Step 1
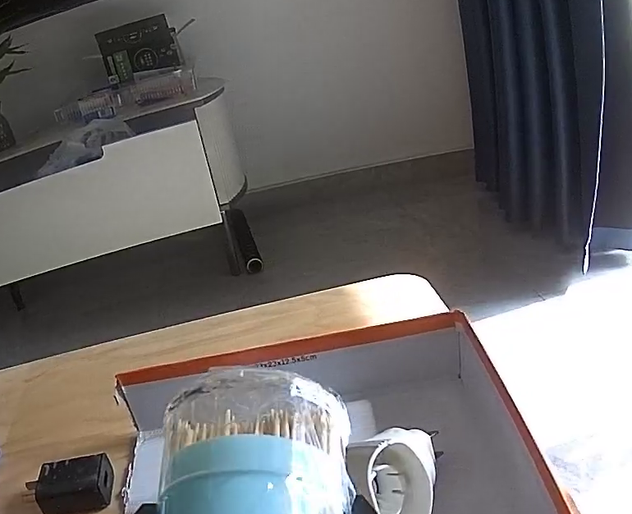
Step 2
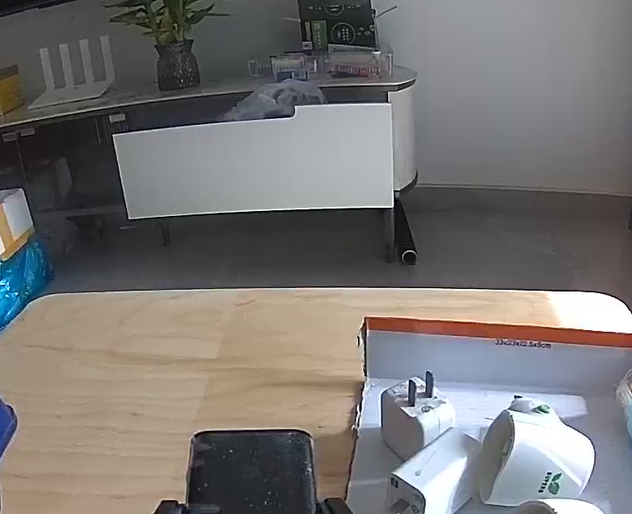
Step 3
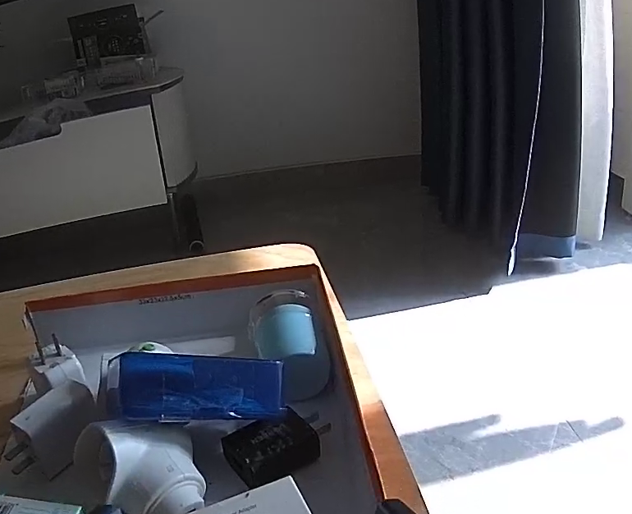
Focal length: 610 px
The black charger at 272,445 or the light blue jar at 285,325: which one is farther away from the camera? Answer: the light blue jar
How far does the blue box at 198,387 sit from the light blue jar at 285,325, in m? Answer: about 0.09 m
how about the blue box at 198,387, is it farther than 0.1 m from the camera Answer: yes
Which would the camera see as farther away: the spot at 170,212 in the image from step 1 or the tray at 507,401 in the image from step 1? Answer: the spot at 170,212 in the image from step 1
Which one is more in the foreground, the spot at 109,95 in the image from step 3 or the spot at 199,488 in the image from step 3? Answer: the spot at 199,488 in the image from step 3
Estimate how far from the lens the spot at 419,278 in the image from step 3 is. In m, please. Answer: about 1.31 m
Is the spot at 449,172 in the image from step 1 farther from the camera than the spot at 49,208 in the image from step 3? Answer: yes
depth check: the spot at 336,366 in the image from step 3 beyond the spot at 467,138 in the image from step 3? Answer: no
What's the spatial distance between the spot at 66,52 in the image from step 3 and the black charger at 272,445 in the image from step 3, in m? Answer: about 1.49 m
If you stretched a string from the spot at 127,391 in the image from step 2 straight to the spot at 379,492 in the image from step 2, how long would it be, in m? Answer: about 0.20 m
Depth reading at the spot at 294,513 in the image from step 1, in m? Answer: about 0.10 m
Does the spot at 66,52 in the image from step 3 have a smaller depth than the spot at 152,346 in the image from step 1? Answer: no
